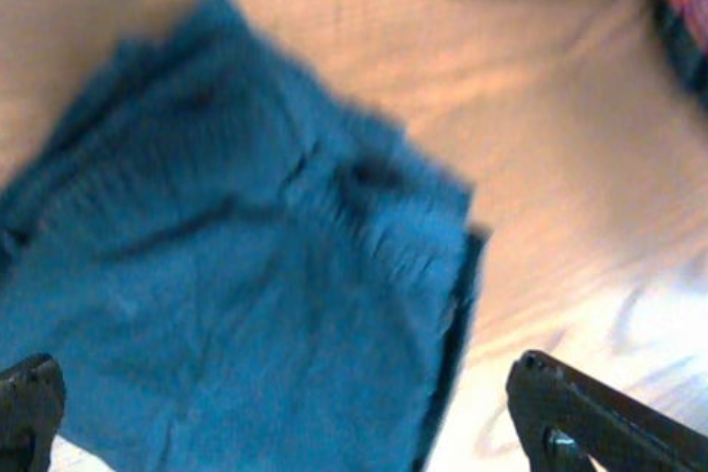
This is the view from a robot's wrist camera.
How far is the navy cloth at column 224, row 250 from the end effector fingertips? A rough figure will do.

about 20cm

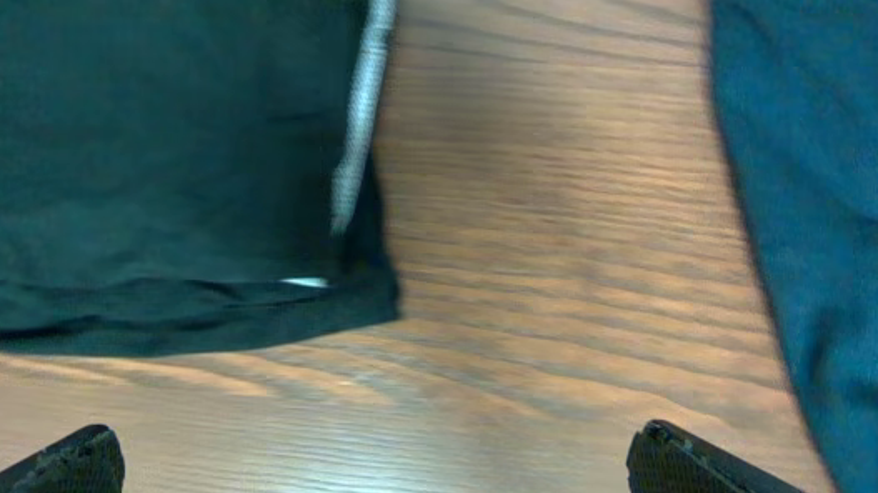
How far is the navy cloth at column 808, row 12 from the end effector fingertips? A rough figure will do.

about 36cm

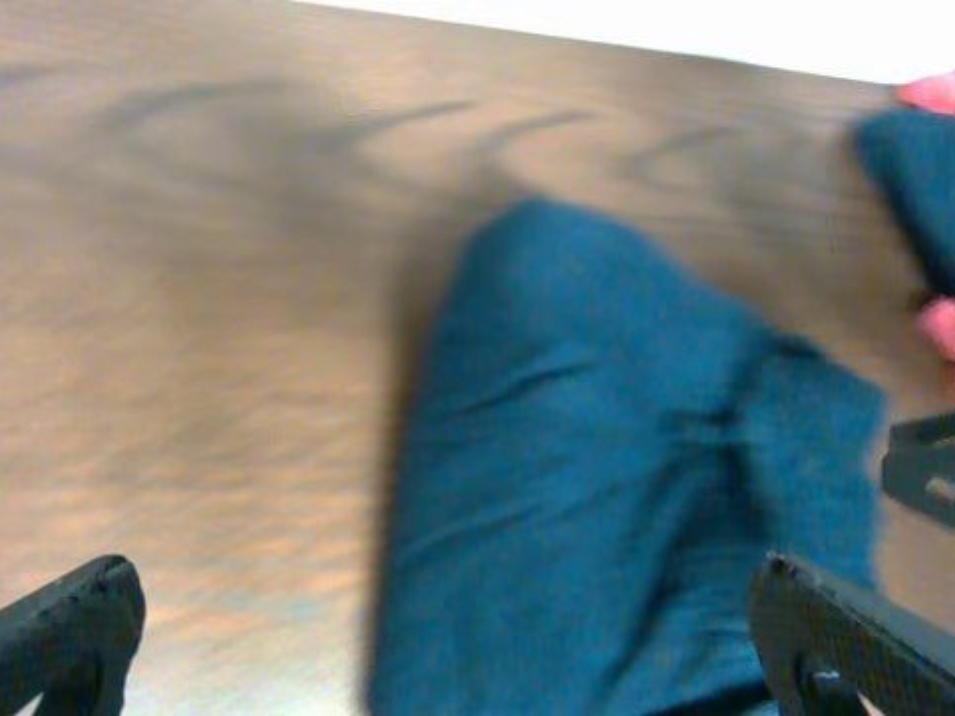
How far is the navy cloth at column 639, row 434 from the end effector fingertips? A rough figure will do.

about 28cm

